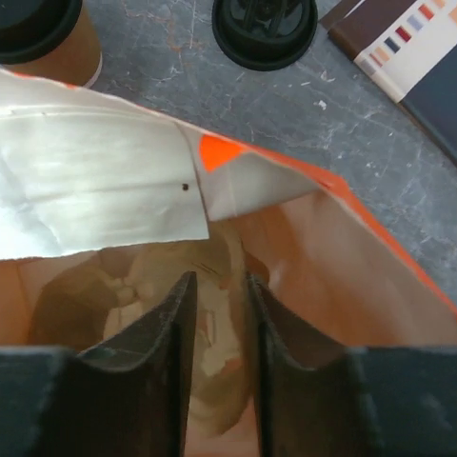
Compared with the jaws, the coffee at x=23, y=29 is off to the left.
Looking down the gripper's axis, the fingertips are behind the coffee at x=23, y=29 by 0.147 m.
